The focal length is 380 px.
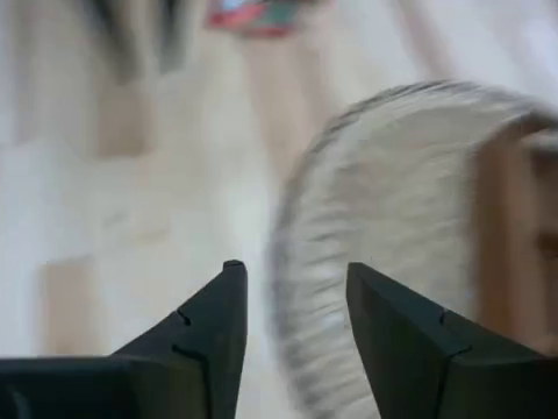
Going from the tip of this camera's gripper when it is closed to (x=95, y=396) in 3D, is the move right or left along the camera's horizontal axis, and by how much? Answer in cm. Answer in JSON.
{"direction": "left", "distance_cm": 2.3}

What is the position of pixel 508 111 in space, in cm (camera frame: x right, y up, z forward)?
(21.7, 9.3, 36.5)

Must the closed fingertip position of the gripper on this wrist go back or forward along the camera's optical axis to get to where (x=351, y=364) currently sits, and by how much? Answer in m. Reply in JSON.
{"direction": "forward", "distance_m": 0.145}

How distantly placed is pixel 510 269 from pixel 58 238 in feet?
1.021

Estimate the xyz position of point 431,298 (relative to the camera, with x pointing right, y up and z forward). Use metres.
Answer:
(0.112, -0.066, 0.282)

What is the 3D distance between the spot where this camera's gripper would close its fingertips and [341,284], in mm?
174

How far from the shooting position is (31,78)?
30.3 cm

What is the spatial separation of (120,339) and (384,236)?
7.99 inches

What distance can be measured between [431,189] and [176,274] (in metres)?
0.216

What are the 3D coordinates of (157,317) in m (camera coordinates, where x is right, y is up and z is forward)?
(-0.082, -0.073, 0.251)

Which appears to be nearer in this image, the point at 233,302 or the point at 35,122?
the point at 233,302

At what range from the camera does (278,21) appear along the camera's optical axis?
1.205ft

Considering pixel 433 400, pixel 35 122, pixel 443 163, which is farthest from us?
pixel 443 163

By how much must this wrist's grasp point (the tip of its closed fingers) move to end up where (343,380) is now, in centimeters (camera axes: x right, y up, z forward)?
(3.7, -9.3, 14.1)

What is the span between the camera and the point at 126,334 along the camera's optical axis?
24.4cm

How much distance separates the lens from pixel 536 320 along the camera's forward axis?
0.237 metres

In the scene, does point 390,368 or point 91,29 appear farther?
point 91,29

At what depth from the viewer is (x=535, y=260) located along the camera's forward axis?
25.5cm

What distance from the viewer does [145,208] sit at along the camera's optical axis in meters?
0.278

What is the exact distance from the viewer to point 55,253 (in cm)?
25.5

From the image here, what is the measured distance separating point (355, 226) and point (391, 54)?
0.191 m

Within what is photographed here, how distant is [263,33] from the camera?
0.360 meters

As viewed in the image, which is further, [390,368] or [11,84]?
[11,84]

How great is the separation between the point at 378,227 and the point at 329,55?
0.577 feet

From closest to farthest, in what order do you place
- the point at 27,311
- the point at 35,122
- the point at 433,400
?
the point at 433,400 < the point at 27,311 < the point at 35,122

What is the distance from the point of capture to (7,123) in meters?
0.285

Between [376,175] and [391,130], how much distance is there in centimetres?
4.8
